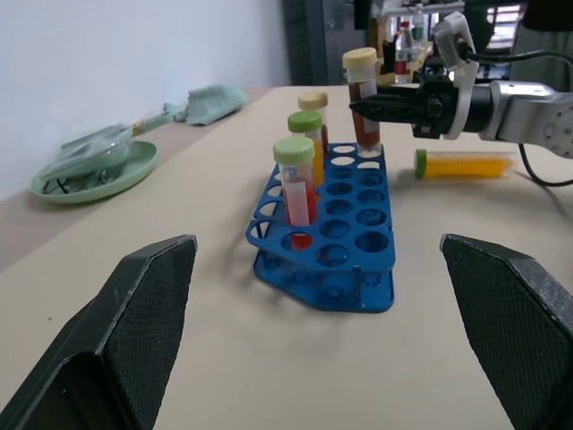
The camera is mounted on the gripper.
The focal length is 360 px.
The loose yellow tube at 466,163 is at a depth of 426 mm.
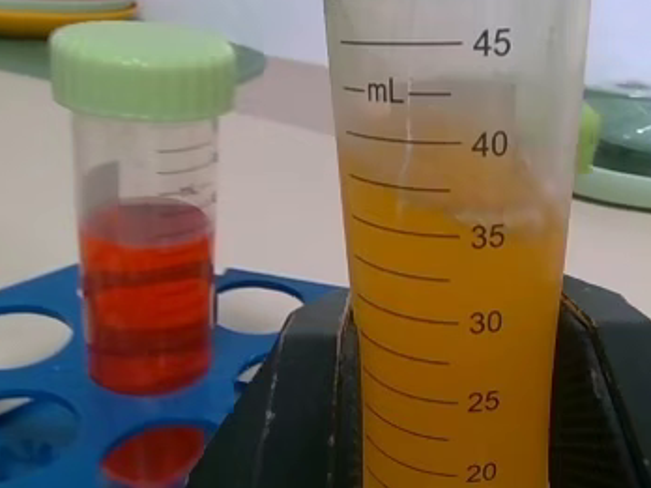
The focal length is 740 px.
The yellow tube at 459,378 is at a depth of 77 mm.
